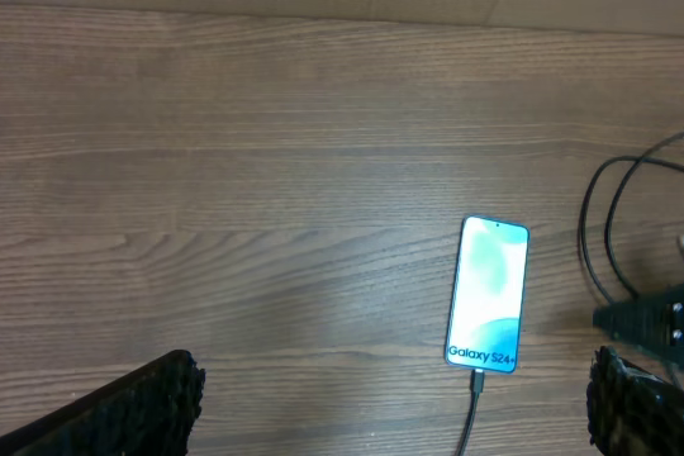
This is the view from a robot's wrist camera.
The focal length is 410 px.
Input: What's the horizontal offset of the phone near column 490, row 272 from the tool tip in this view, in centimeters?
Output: Maybe 9.7 centimeters right.
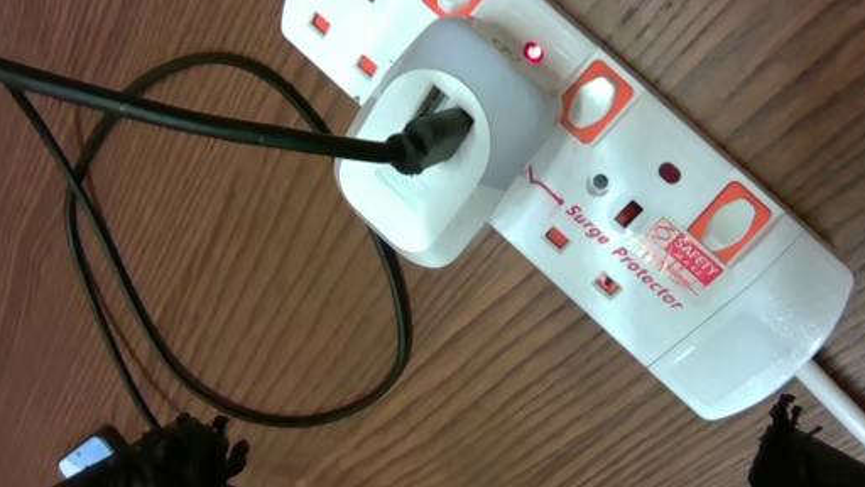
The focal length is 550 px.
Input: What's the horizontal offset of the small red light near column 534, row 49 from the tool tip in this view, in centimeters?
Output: Maybe 1.2 centimeters right.
